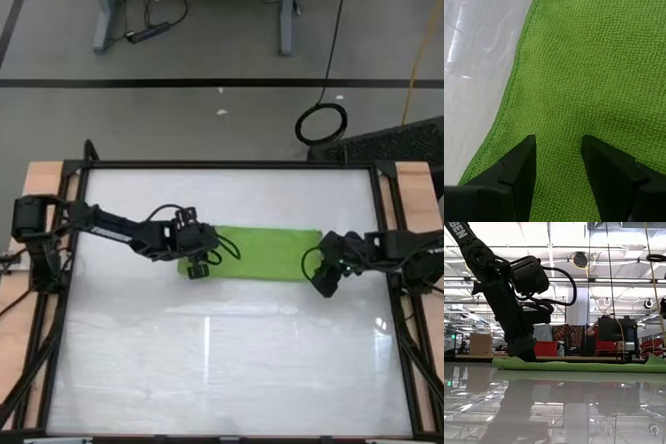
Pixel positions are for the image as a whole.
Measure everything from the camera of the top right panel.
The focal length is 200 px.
> What left-right and up-down translation of the end effector aligns it with the lime-green soft towel at (x=622, y=73), leaving depth alone? I need it in cm. Use signs: + is left and up.
-3.5, 3.8
> Would the hand remain short of the lime-green soft towel at (x=622, y=73) following a 3 centimetres forward move along its axis? True or false?
false
